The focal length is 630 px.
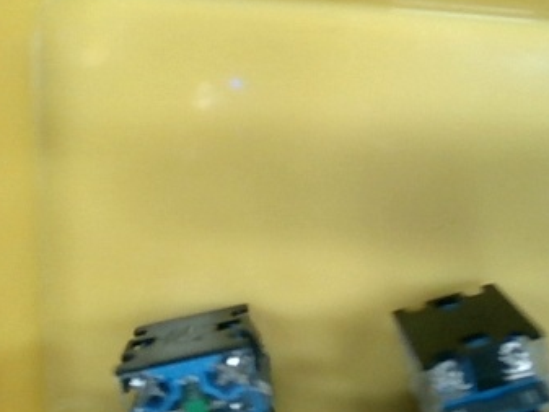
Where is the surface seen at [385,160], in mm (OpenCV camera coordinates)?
(29, -12, 167)

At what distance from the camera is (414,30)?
15.9 centimetres

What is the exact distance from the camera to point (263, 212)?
16.9 cm

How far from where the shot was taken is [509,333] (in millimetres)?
150

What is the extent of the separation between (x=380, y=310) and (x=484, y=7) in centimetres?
8.4

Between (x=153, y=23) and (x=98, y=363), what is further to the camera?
(x=98, y=363)

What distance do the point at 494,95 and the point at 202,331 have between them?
9.7 centimetres

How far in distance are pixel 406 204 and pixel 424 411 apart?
54mm

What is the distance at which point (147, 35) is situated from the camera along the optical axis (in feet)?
0.516

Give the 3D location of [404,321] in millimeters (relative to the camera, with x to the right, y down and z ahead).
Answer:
(35, 31, 168)

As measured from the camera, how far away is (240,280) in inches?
6.82

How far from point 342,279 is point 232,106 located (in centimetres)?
5.6

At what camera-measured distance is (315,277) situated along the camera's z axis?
0.570 ft

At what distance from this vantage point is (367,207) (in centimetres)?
17.0

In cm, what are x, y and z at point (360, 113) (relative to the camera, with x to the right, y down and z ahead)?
(2.2, -2.4, 16.4)

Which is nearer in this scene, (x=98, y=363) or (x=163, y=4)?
(x=163, y=4)

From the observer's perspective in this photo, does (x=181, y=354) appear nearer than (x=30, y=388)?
Yes

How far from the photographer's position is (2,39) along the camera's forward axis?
144mm

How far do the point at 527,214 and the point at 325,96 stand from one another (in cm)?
6.4

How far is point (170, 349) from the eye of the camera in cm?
15.6

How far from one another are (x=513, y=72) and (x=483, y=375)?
77 millimetres
